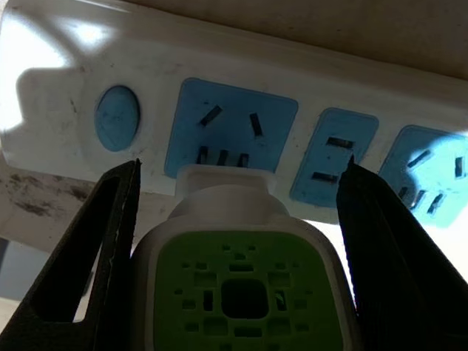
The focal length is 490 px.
- Which vertical line of a 3x3 composition grid lies farther from the round blue switch @ (117, 117): left or right?
- right
- Should the operator aim the camera further left or right to push the round blue switch @ (117, 117) out of the frame sooner?
- right
- With y measured upward from the image's bottom edge, is the y of the round blue switch @ (117, 117) less than the y of the power strip @ (148, 64)?
- yes
